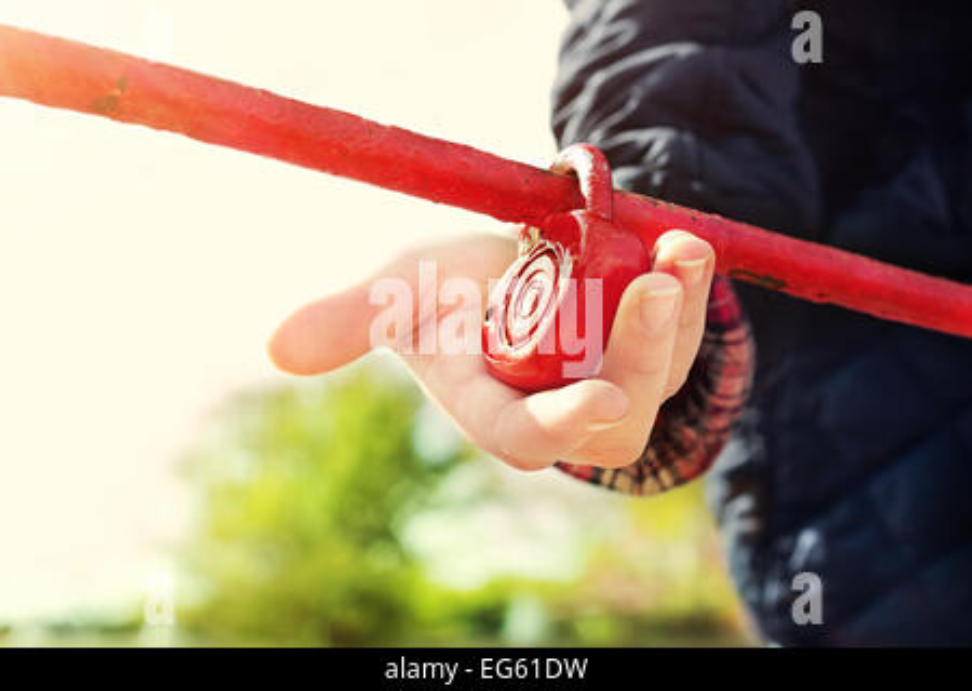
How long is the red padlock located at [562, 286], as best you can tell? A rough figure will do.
~7 cm.
